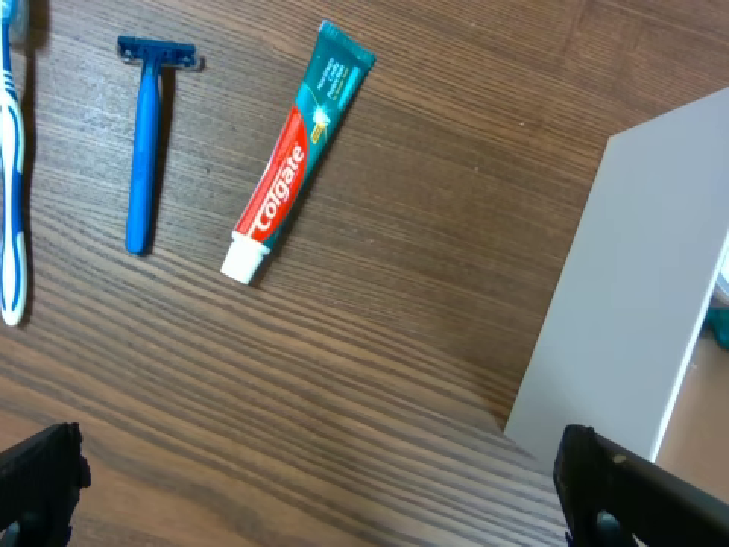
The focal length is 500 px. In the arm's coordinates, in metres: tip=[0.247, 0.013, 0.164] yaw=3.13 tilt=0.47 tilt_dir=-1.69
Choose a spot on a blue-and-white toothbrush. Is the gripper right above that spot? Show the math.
Blue-and-white toothbrush: at (9, 252)
Spot straight below the gripper: (302, 341)
Error right in the picture ≈ -0.153 m
Error up in the picture ≈ 0.045 m
Picture right, in the arm's axes = (cos(yaw), sin(yaw)) = (cos(3.13), sin(3.13)) = (-1.000, 0.012)
Picture up, in the arm's axes = (-sin(yaw), cos(yaw)) = (-0.012, -1.000)
Move = error right × picture right + error up × picture up = -0.153 × (-1.000, 0.012) + 0.045 × (-0.012, -1.000) = (0.152, -0.047) m
Goal = tip + move = (0.247, 0.013) + (0.152, -0.047) = (0.399, -0.034) m
Distance to move = √(0.152² + (-0.047)²) = 0.159 m
Lined up (within 0.02 m)? 0.159 ≥ 0.02, so no
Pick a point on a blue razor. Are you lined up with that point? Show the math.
Blue razor: at (158, 53)
Spot straight below the gripper: (302, 341)
Error right in the picture ≈ -0.077 m
Error up in the picture ≈ 0.150 m
Picture right, in the arm's axes = (cos(yaw), sin(yaw)) = (cos(3.13), sin(3.13)) = (-1.000, 0.012)
Picture up, in the arm's axes = (-sin(yaw), cos(yaw)) = (-0.012, -1.000)
Move = error right × picture right + error up × picture up = -0.077 × (-1.000, 0.012) + 0.150 × (-0.012, -1.000) = (0.075, -0.151) m
Goal = tip + move = (0.247, 0.013) + (0.075, -0.151) = (0.322, -0.138) m
Distance to move = √(0.075² + (-0.151)²) = 0.169 m
Lined up (within 0.02 m)? 0.169 ≥ 0.02, so no
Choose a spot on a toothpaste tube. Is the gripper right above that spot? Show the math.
Toothpaste tube: at (340, 66)
Spot straight below the gripper: (302, 341)
Error right in the picture ≈ 0.018 m
Error up in the picture ≈ 0.147 m
Picture right, in the arm's axes = (cos(yaw), sin(yaw)) = (cos(3.13), sin(3.13)) = (-1.000, 0.012)
Picture up, in the arm's axes = (-sin(yaw), cos(yaw)) = (-0.012, -1.000)
Move = error right × picture right + error up × picture up = 0.018 × (-1.000, 0.012) + 0.147 × (-0.012, -1.000) = (-0.020, -0.147) m
Goal = tip + move = (0.247, 0.013) + (-0.020, -0.147) = (0.227, -0.134) m
Distance to move = √((-0.020)² + (-0.147)²) = 0.148 m
Lined up (within 0.02 m)? 0.148 ≥ 0.02, so no
